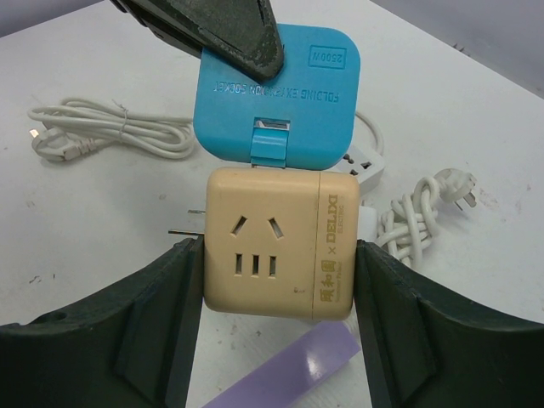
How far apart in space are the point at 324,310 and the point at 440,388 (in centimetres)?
6.9

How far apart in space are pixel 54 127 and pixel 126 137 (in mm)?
71

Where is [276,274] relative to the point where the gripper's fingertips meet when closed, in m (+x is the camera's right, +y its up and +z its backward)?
(-0.001, -0.008, 0.016)

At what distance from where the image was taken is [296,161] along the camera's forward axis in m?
0.151

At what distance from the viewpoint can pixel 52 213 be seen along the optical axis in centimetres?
36.4

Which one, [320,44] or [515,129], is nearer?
[320,44]

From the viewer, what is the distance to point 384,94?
0.470m

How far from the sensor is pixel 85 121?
0.389m

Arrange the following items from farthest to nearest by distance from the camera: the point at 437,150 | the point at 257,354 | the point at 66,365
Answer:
the point at 437,150 > the point at 257,354 > the point at 66,365

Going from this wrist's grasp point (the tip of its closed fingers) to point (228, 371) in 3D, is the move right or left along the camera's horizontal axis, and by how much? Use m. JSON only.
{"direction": "left", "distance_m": 0.037}

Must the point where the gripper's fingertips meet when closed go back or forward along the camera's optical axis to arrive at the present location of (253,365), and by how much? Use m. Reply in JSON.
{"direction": "forward", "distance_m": 0.142}

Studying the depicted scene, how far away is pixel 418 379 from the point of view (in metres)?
0.076

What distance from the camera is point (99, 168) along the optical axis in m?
0.394

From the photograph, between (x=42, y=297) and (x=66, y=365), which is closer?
(x=66, y=365)

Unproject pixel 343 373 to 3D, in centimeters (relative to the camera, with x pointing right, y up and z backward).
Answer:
(5.7, -13.4, -28.9)

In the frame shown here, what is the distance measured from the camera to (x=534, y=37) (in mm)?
486

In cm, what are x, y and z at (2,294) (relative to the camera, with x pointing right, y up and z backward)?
(-22.9, -7.7, -31.9)

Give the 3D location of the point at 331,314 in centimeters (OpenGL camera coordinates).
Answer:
(2.2, -4.0, -13.4)

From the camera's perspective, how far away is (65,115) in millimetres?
396

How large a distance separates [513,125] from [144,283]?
0.500 metres

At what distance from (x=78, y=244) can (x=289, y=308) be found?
28.2cm

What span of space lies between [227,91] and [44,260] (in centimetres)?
28.1

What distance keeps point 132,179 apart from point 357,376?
285mm

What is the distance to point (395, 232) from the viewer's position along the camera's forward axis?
30.7 cm

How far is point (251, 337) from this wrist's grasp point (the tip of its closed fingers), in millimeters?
180

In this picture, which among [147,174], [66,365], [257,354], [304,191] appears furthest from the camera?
[147,174]

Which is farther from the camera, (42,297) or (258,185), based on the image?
(42,297)
